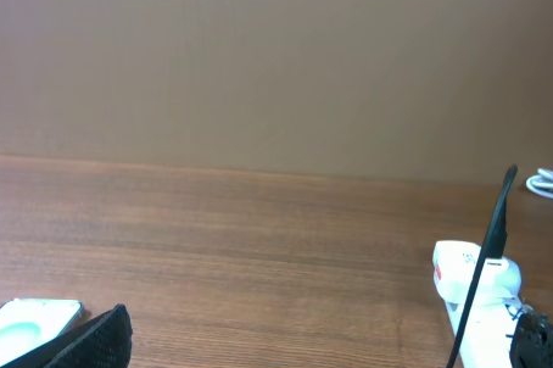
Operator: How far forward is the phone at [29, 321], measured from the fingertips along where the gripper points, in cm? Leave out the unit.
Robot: 17.4
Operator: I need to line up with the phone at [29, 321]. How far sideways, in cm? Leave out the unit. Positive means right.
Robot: -24.2
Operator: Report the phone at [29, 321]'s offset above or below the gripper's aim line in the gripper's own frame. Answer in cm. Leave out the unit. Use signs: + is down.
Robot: 16.4
